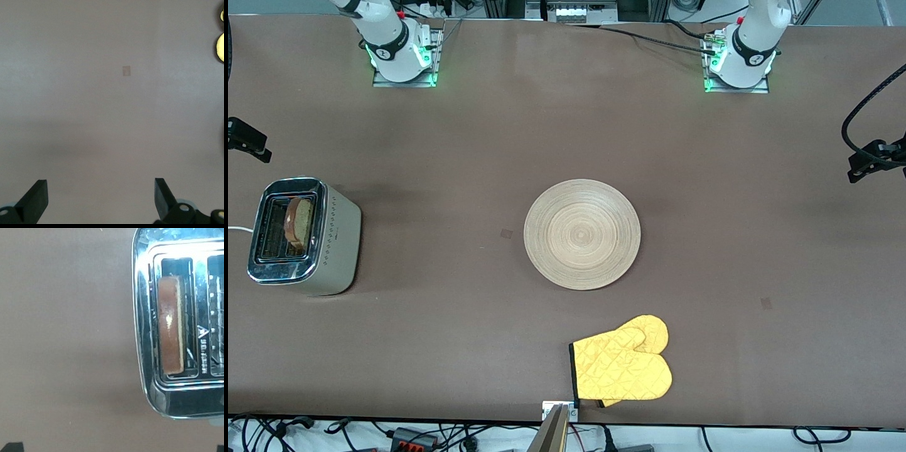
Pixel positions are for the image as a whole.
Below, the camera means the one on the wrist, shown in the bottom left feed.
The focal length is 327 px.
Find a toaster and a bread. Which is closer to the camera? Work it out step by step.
Toaster: at (200, 398), depth ~ 38.7 cm
Bread: at (170, 326), depth ~ 32.5 cm
Depths: 32.5 < 38.7
Answer: bread
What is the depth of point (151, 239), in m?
0.365
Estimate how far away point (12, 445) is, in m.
0.151
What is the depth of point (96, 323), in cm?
56.3
